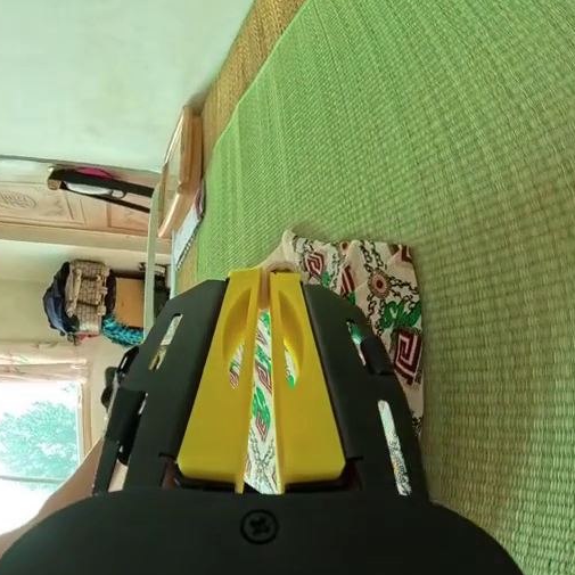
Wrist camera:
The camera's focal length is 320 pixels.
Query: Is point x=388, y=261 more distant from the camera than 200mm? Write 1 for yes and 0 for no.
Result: 1
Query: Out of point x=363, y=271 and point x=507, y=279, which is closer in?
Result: point x=507, y=279
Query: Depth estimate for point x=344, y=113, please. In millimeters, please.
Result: 372
